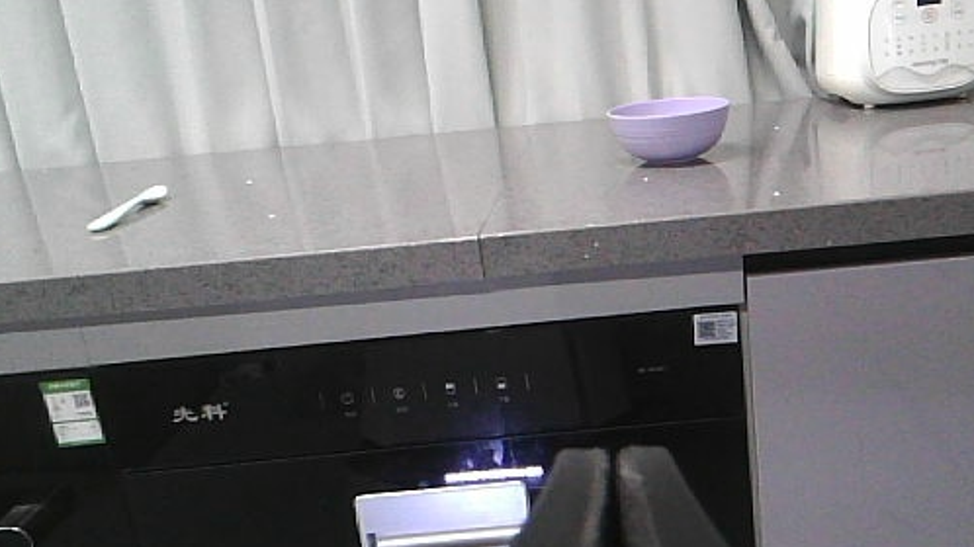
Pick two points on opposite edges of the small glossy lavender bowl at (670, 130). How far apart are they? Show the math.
Real size ≈ 11.4 cm
Edges: (616, 135), (724, 126)
Apparent size = √((724 − 616)² + (135 − 126)²) = 108 px
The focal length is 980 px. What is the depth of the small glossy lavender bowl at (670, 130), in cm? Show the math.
Distance from the camera = focal length × real size / apparent size = 980 × 11.4 / 108 = 103.4 cm
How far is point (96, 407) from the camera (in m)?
0.908
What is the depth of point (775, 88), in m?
1.461
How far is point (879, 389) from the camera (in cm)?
90.3
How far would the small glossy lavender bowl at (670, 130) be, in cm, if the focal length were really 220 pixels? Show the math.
Distance from the camera = focal length × real size / apparent size = 220 × 11.4 / 108 = 23.2 cm
